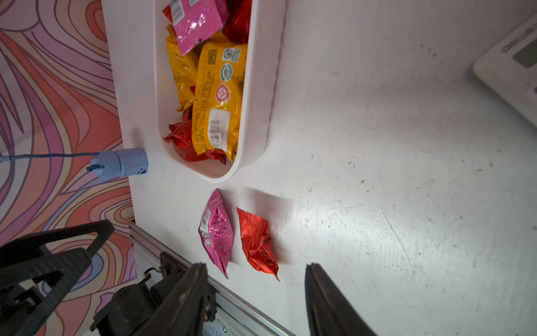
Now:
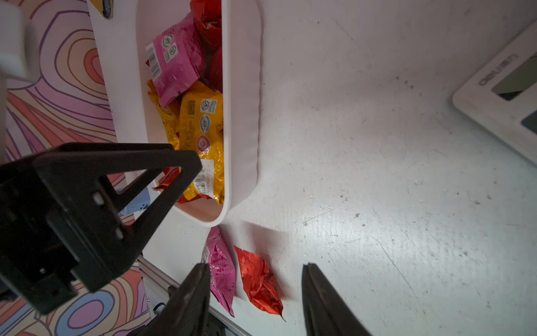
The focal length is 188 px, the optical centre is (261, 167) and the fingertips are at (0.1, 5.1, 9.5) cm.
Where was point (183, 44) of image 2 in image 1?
out of view
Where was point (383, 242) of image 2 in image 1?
[384, 207]
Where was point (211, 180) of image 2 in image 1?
[225, 133]
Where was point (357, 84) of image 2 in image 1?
[380, 50]
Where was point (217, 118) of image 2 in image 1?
[239, 69]
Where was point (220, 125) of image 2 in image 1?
[241, 76]
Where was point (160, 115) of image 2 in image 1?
[172, 70]
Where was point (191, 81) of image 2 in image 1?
[214, 29]
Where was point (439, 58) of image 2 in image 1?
[466, 25]
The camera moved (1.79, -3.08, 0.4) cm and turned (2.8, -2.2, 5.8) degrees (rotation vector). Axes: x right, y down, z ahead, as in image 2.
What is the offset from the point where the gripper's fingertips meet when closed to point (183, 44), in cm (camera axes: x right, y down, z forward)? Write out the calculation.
Match in image 1: out of view, so can't triangulate
Depth ≈ 18.1 cm
Right of the camera ≈ -7.4 cm
Down from the camera ≈ -11.1 cm
From the fingertips = (right, down, depth) − fingertips = (-7.4, -11.1, 18.1) − (0.1, 5.1, 9.5) = (-7.5, -16.2, 8.6) cm
Between the fingers? no
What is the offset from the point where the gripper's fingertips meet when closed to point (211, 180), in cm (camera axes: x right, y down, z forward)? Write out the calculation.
Match in image 1: (225, 133)
Lens distortion: small, but non-square pixels can throw off triangulation
Depth ≈ 18.9 cm
Right of the camera ≈ -5.0 cm
Down from the camera ≈ 1.1 cm
From the fingertips = (right, down, depth) − fingertips = (-5.0, 1.1, 18.9) − (0.1, 5.1, 9.5) = (-5.1, -4.0, 9.4) cm
Between the fingers? no
